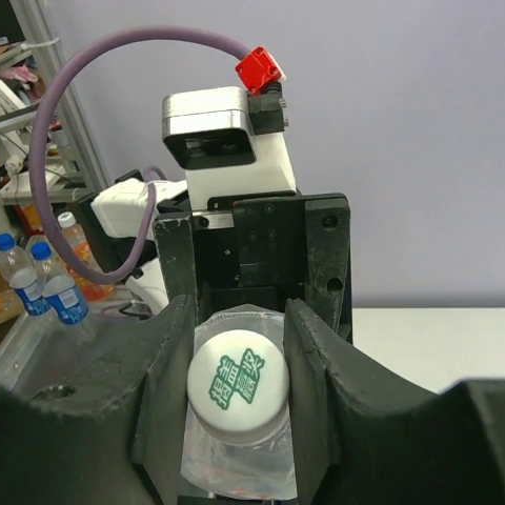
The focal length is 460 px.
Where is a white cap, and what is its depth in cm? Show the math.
Location: (237, 378)
Edges: (238, 329), (238, 444)
Apparent span = 444 - 329 = 115 px
Actual span ≈ 3.2 cm
Distance = focal length × actual span / apparent span = 460 × 3.2 / 115 = 12.8 cm
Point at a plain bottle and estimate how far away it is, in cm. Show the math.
Location: (14, 262)
Edges: (1, 235), (38, 315)
Apparent span = √((38 - 1)² + (315 - 235)²) = 88 px
Actual span ≈ 17.0 cm
Distance = focal length × actual span / apparent span = 460 × 17.0 / 88 = 88.9 cm
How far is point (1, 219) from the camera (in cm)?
250.7
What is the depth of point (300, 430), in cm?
10.6
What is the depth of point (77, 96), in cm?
69.6
